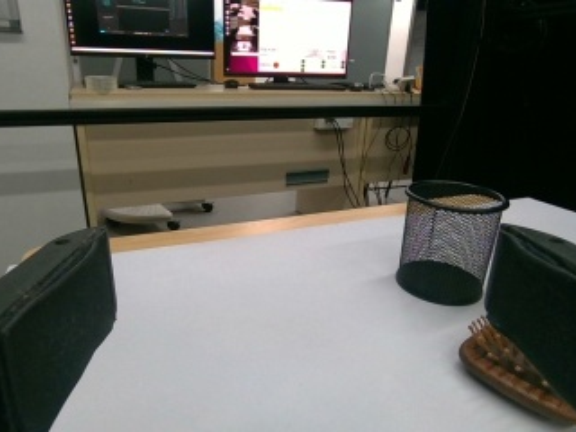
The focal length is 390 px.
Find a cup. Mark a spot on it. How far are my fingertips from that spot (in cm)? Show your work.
Where the fingertips would meet: pixel (294, 238), depth ~ 11.2 cm
Cup: pixel (454, 209), depth ~ 33.2 cm
Forward = object depth - fingertip depth = 33.2 - 11.2 = 22.0 cm
Right of the fingertips ~ 15.8 cm
Down from the fingertips ~ -1.1 cm
Total distance = sqrt(forward**2 + right**2 + down**2) = sqrt(22.0**2 + 15.8**2 + (-1.1)**2) = 27.1 cm
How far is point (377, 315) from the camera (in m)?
0.346
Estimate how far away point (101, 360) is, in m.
0.281
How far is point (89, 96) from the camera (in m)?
1.278
